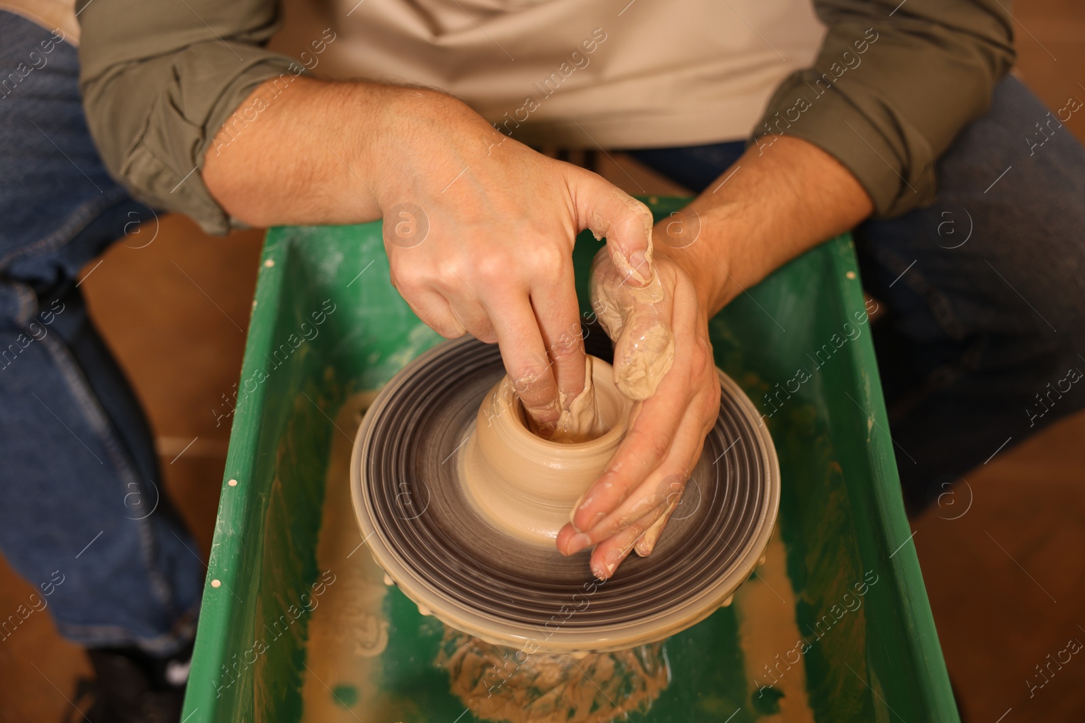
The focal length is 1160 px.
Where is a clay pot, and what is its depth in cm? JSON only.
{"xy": [537, 463], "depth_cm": 61.4}
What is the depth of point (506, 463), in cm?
62.4
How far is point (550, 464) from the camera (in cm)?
61.4
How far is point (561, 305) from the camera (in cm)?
58.5
